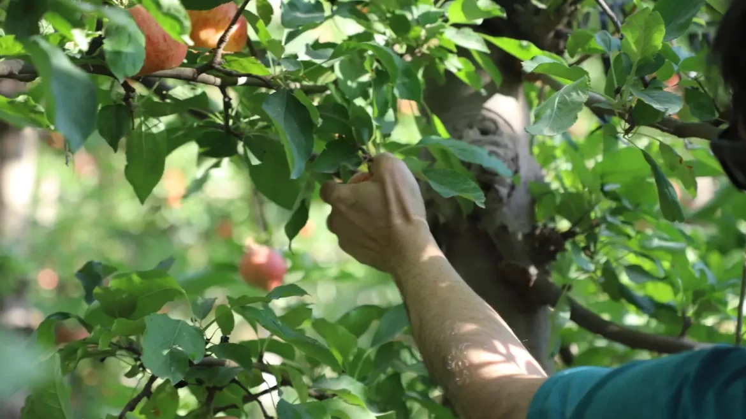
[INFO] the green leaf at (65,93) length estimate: 3.1 inches.
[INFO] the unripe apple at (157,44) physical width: 2.7 inches.
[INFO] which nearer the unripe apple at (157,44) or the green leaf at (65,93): The green leaf.
